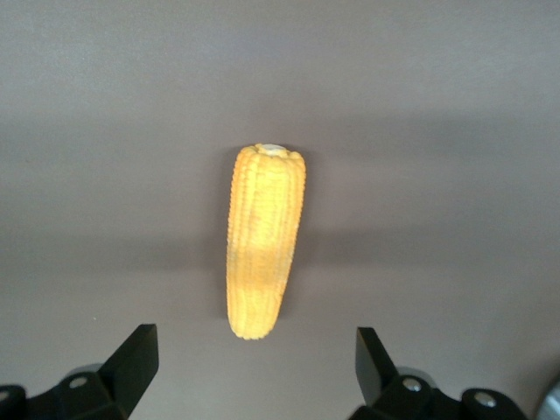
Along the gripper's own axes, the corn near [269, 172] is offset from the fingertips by 0 inches to the right, 3 inches up and 2 inches forward.
